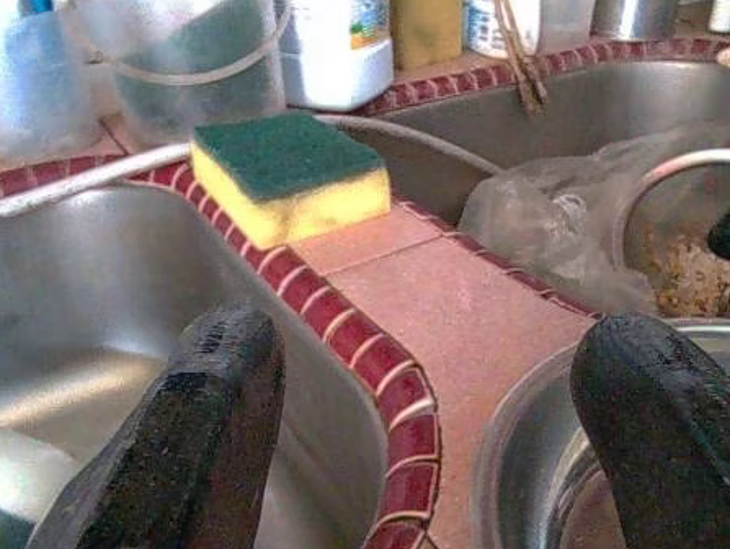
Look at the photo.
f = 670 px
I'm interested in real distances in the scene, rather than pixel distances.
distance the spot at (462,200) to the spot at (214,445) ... 46.7 centimetres
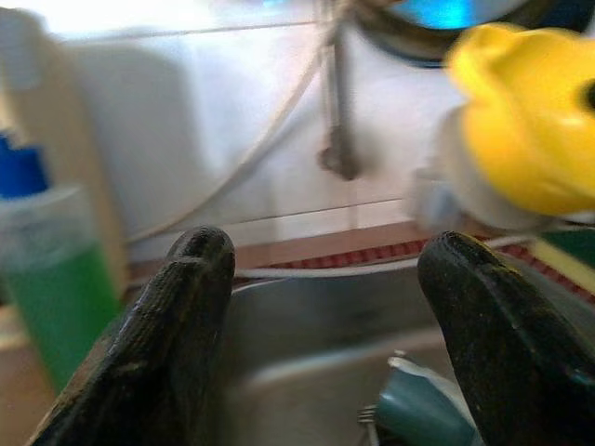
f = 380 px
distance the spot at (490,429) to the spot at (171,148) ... 44.5 centimetres
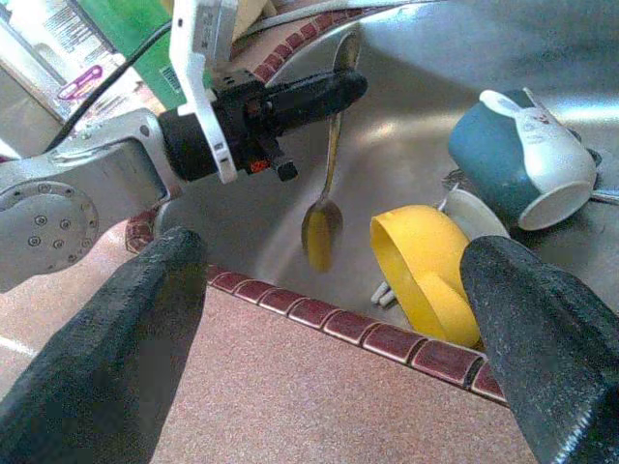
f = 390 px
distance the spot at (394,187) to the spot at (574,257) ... 18.8 centimetres
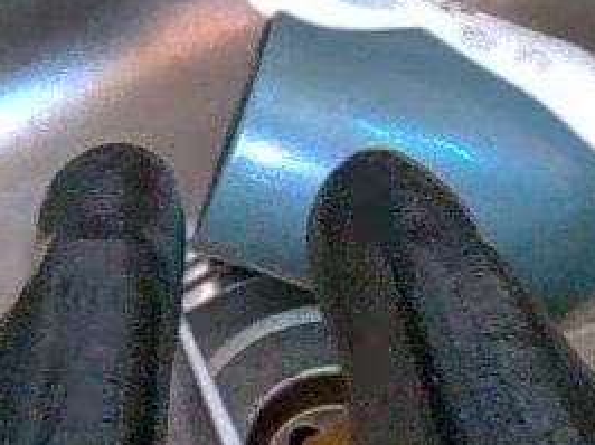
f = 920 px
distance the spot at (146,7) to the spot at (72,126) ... 4.3 centimetres
